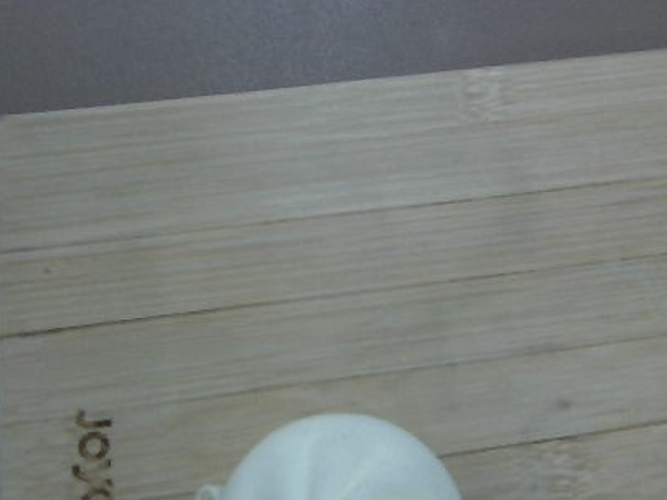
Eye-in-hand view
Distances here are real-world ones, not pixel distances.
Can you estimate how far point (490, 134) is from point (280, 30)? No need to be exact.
The distance is about 8 cm.
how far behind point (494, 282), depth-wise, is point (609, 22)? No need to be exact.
4 cm, approximately.
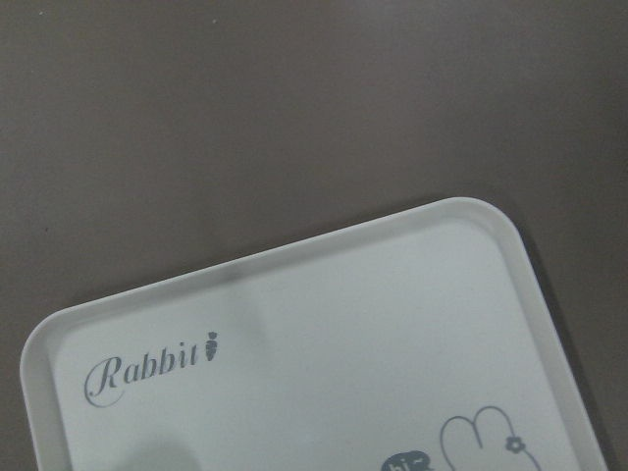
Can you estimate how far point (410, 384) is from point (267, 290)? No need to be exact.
The distance is about 10 cm.
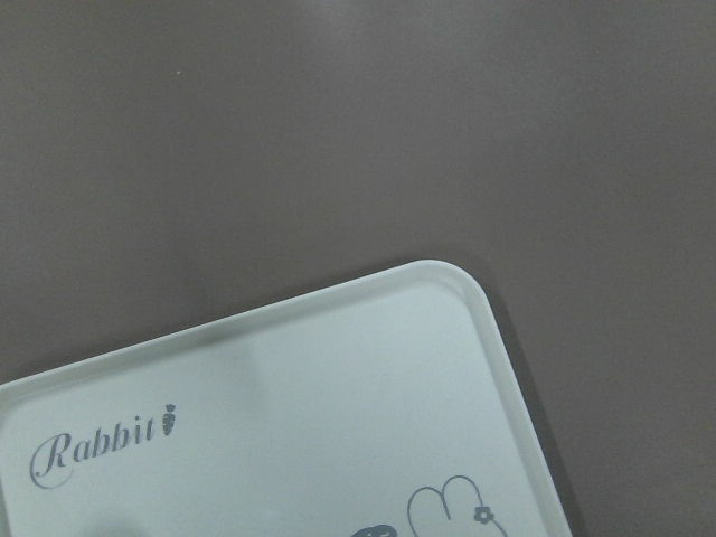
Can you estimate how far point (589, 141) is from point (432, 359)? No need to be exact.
The distance is about 17 cm.
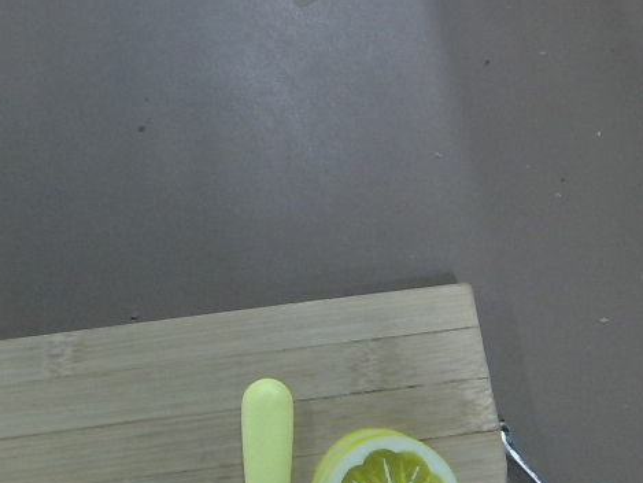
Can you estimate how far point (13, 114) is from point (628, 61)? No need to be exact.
The distance is about 33 cm.
